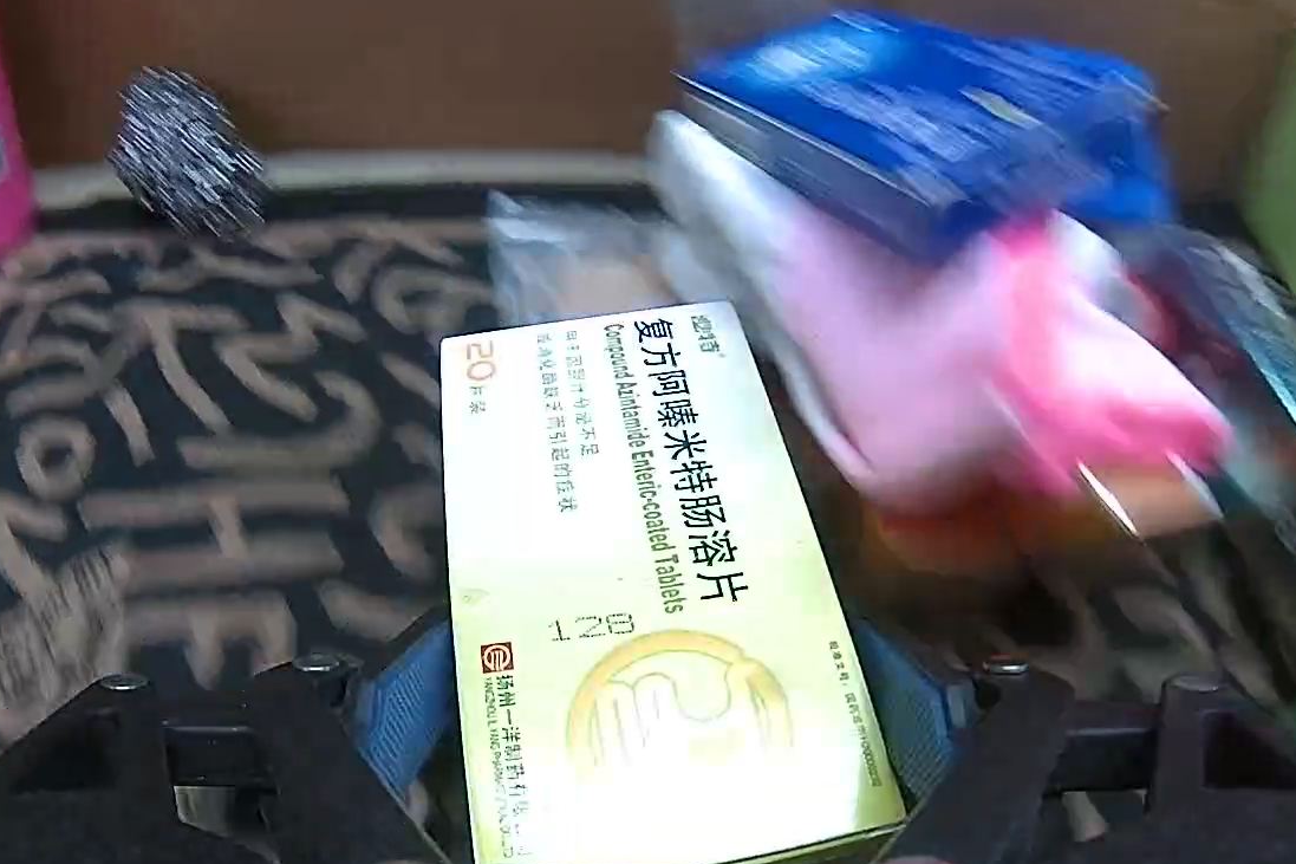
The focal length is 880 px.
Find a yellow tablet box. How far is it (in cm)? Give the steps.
Pixel: (648, 595)
Endpoints: (453, 619), (828, 570)
Span in pixels = sqrt((828 - 453)^2 + (619 - 570)^2) = 378 px
True span: about 5.9 cm
Depth = focal length * true span / span in pixels = 880 * 5.9 / 378 = 13.7 cm
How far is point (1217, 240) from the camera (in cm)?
31.2
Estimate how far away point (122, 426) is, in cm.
19.8
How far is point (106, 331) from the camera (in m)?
0.220
